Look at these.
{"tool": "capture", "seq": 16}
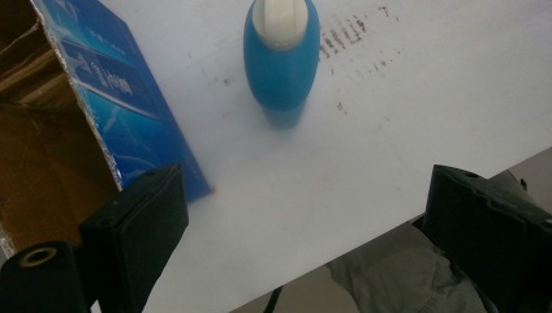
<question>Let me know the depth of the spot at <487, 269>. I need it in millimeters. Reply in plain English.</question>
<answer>The spot at <487, 269> is at a depth of 70 mm.</answer>
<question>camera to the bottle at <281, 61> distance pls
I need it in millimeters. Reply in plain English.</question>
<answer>Along the camera's viewing axis, the bottle at <281, 61> is 176 mm out.</answer>
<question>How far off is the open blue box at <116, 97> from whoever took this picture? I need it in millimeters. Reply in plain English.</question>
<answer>The open blue box at <116, 97> sits 236 mm from the camera.</answer>
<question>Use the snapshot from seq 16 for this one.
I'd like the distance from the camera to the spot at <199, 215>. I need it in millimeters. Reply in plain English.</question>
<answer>The distance between the camera and the spot at <199, 215> comes out to 356 mm.</answer>
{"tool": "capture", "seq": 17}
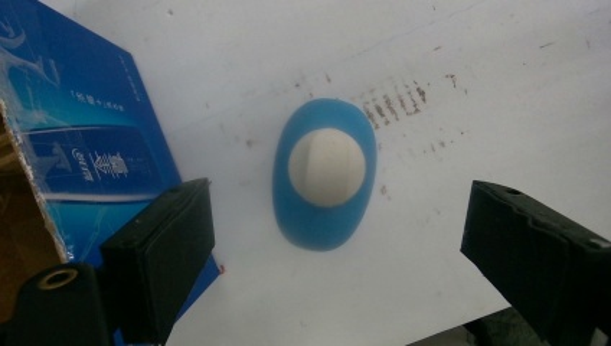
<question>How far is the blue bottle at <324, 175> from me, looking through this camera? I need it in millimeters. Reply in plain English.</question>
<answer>The blue bottle at <324, 175> is at a depth of 127 mm.</answer>
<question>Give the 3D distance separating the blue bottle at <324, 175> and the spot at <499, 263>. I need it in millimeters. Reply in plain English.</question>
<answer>The actual distance between the blue bottle at <324, 175> and the spot at <499, 263> is close to 66 mm.</answer>
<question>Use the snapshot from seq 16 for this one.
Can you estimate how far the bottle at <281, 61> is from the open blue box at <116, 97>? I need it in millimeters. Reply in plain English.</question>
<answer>The straight-line distance between the open blue box at <116, 97> and the bottle at <281, 61> is 151 mm.</answer>
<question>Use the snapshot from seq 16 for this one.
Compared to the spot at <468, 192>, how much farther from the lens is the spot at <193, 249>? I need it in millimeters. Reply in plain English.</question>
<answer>The distance from the camera to the spot at <193, 249> exceeds that to the spot at <468, 192> by 281 mm.</answer>
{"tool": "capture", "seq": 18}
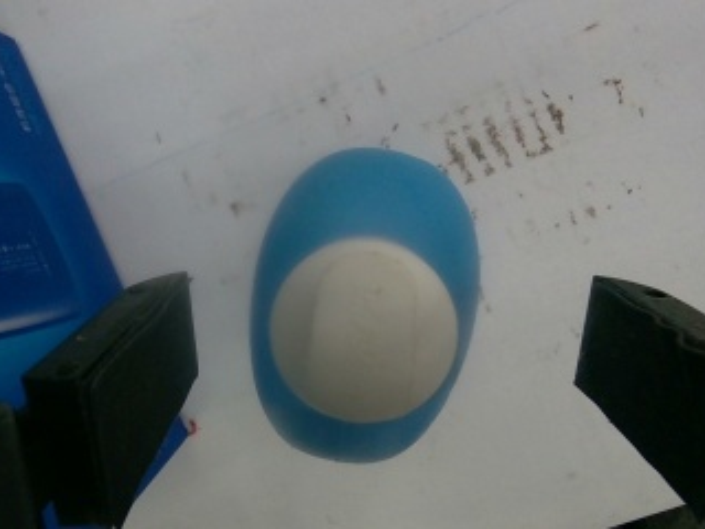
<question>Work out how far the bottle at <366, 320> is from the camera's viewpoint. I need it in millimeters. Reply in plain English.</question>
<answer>Measured from the camera, the bottle at <366, 320> is 75 mm away.</answer>
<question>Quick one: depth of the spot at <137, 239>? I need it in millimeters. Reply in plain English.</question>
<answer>The depth of the spot at <137, 239> is 271 mm.</answer>
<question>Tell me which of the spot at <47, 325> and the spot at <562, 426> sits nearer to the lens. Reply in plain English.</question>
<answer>For the spot at <47, 325> versus the spot at <562, 426>, closer to the camera is the spot at <47, 325>.</answer>
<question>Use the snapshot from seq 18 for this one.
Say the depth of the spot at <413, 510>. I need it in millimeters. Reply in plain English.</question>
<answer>The distance between the lens and the spot at <413, 510> is 290 mm.</answer>
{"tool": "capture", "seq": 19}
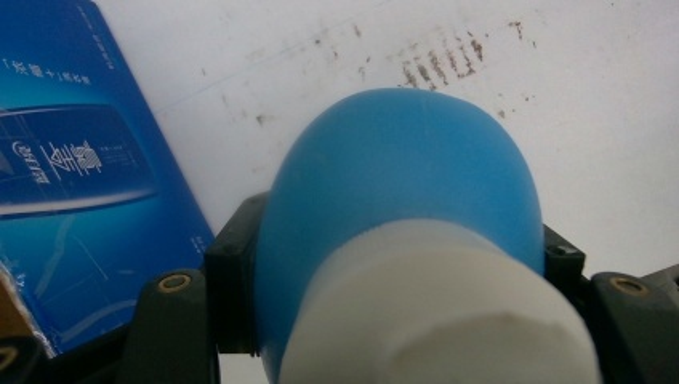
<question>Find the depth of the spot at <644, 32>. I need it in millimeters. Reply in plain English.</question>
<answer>The photo places the spot at <644, 32> at a depth of 267 mm.</answer>
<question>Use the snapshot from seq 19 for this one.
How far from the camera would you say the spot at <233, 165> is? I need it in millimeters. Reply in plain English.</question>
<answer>The camera sees the spot at <233, 165> at a depth of 291 mm.</answer>
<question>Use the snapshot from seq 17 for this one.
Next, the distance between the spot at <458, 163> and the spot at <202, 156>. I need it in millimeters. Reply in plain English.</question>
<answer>Measured point to point, the spot at <458, 163> and the spot at <202, 156> are 262 mm apart.</answer>
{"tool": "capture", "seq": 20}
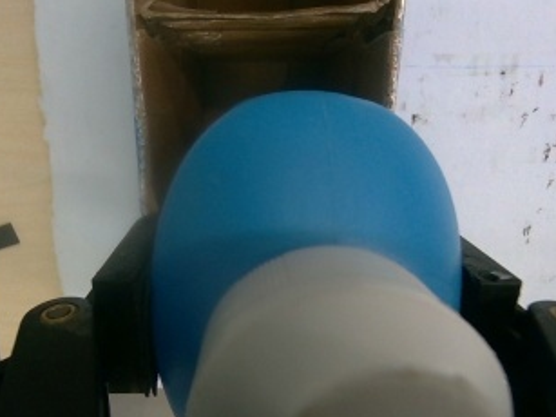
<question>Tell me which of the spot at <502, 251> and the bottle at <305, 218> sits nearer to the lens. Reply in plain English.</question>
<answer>Between the spot at <502, 251> and the bottle at <305, 218>, the one that comes first in depth is the bottle at <305, 218>.</answer>
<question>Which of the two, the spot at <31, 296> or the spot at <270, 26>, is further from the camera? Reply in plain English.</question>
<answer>Comparing the spot at <270, 26> and the spot at <31, 296>, the more distant object is the spot at <31, 296>.</answer>
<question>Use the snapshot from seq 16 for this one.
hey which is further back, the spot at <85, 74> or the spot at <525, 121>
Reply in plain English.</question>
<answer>Of the spot at <85, 74> and the spot at <525, 121>, the one with the larger depth is the spot at <525, 121>.</answer>
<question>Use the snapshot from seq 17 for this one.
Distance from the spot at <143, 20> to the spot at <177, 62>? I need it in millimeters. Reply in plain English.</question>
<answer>The estimated distance from the spot at <143, 20> to the spot at <177, 62> is 56 mm.</answer>
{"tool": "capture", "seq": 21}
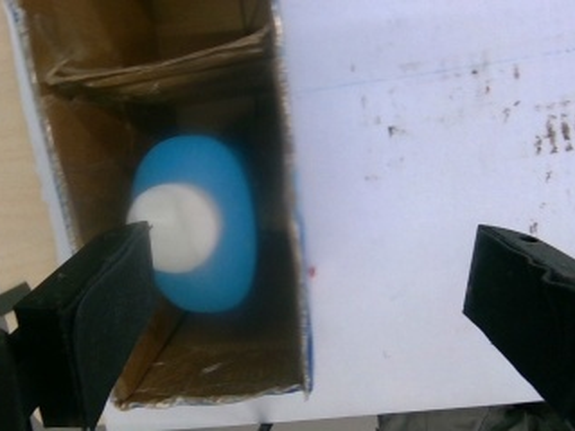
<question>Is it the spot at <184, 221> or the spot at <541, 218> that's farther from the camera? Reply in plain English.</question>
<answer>Between the spot at <541, 218> and the spot at <184, 221>, the one that lies farther from the camera is the spot at <541, 218>.</answer>
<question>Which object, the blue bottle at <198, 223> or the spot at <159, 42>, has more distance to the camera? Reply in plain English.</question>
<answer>Of the blue bottle at <198, 223> and the spot at <159, 42>, the one sitting further away is the spot at <159, 42>.</answer>
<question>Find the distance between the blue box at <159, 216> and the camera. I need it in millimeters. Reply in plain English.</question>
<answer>From the look of it, the blue box at <159, 216> is 131 mm from the camera.</answer>
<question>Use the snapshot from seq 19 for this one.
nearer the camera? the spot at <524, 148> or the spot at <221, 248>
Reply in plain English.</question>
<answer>In the depth comparison of the spot at <524, 148> and the spot at <221, 248>, the closer one is the spot at <221, 248>.</answer>
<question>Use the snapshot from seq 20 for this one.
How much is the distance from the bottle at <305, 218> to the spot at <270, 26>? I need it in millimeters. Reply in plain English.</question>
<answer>Measured in 3D, the distance from the bottle at <305, 218> to the spot at <270, 26> is 136 mm.</answer>
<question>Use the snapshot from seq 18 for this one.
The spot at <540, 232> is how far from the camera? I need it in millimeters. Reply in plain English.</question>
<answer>The distance from the camera to the spot at <540, 232> is 266 mm.</answer>
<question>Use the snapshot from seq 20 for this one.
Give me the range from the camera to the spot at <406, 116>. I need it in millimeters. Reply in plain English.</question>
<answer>The range from the camera to the spot at <406, 116> is 331 mm.</answer>
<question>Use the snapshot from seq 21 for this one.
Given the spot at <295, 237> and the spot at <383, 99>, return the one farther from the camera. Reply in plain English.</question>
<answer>Of the spot at <295, 237> and the spot at <383, 99>, the more remote from the camera is the spot at <383, 99>.</answer>
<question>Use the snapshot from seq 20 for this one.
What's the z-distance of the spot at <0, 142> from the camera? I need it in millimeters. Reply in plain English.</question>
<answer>The depth of the spot at <0, 142> is 324 mm.</answer>
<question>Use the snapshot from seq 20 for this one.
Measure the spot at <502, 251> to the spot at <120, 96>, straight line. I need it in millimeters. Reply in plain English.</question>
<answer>The straight-line distance between the spot at <502, 251> and the spot at <120, 96> is 357 mm.</answer>
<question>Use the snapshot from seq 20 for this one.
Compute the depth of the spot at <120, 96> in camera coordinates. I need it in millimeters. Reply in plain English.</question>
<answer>The spot at <120, 96> appears at a camera distance of 314 mm.</answer>
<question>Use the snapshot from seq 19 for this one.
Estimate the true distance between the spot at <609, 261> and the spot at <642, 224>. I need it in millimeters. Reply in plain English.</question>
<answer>A string stretched from the spot at <609, 261> to the spot at <642, 224> would measure 41 mm.</answer>
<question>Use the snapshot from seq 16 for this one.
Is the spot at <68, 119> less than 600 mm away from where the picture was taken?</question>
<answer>yes</answer>
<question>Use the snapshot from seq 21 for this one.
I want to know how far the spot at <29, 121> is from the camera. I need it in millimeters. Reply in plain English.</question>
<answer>The depth of the spot at <29, 121> is 331 mm.</answer>
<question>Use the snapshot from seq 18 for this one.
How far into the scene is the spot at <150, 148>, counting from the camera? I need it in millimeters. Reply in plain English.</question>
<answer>Relative to the camera, the spot at <150, 148> sits at a depth of 264 mm.</answer>
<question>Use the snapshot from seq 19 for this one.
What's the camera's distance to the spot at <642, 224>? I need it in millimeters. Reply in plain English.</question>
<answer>From where the picture was taken, the spot at <642, 224> is about 297 mm away.</answer>
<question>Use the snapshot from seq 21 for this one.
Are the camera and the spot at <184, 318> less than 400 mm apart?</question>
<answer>yes</answer>
